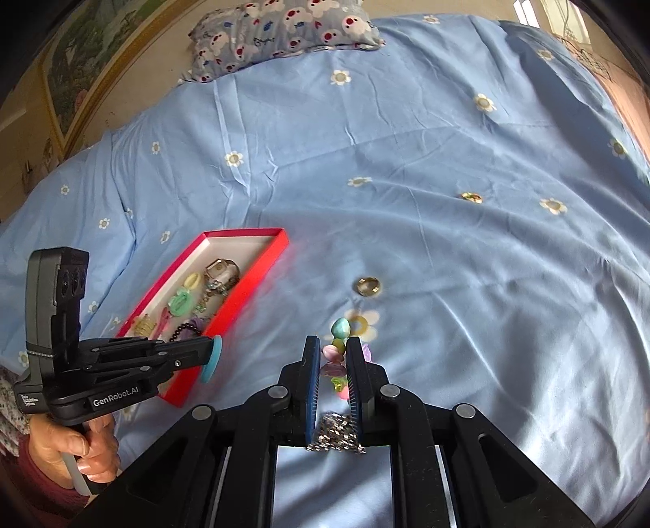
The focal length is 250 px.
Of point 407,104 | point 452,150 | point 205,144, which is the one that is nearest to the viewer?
point 452,150

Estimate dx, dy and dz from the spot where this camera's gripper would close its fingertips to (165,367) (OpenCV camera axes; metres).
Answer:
(-0.114, 0.024, 0.007)

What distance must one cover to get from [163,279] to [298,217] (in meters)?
0.270

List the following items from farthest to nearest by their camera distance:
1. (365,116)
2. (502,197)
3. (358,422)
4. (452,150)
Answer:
(365,116) > (452,150) > (502,197) > (358,422)

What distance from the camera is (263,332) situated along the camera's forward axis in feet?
0.834

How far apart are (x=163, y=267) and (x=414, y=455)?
625 millimetres

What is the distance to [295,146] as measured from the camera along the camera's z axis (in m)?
0.514

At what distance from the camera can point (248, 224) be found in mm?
491

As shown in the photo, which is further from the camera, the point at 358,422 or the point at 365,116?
the point at 365,116

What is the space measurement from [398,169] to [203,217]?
1.608ft

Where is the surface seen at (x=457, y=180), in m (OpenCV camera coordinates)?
(0.205, -0.159, 0.344)

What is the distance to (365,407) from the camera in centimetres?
7.0

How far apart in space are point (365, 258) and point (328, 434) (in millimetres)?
197

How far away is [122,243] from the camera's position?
659 mm

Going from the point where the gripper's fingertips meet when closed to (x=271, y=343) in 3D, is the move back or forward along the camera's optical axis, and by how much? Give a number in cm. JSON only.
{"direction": "forward", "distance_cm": 10.9}

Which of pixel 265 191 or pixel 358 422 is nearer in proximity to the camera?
pixel 358 422

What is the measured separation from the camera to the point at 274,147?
525 millimetres

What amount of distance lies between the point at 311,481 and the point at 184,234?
2.161 ft

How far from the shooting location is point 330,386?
0.598ft

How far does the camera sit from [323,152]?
50.0cm

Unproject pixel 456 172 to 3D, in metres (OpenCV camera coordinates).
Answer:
(0.214, -0.182, 0.360)

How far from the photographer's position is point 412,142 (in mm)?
423

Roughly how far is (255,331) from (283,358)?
0.192ft

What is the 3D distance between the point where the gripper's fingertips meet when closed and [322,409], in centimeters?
7.2

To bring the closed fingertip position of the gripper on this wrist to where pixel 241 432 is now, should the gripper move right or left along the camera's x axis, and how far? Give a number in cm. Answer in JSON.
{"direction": "left", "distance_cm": 2.5}

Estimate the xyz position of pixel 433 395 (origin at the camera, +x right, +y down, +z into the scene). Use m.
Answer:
(0.071, 0.081, 0.148)
